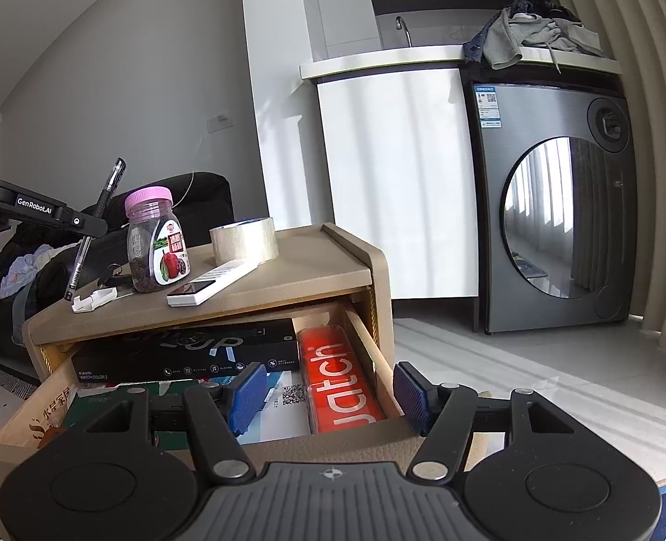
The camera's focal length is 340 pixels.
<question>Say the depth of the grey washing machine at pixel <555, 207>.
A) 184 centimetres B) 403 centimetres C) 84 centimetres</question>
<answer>C</answer>
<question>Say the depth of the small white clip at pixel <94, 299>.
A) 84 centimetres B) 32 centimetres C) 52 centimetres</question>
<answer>B</answer>
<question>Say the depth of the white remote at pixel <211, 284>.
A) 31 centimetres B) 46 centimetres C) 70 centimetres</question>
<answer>A</answer>
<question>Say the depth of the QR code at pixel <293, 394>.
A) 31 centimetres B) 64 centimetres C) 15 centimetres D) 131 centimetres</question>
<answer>A</answer>
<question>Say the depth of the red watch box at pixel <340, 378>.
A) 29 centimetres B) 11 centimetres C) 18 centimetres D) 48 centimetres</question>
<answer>A</answer>
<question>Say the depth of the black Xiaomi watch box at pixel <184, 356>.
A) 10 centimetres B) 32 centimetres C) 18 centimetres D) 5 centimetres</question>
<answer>B</answer>
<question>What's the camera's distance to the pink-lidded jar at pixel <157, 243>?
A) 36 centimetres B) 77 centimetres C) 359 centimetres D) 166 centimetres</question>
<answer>A</answer>
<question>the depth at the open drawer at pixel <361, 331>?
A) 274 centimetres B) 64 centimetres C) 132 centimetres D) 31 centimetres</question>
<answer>D</answer>
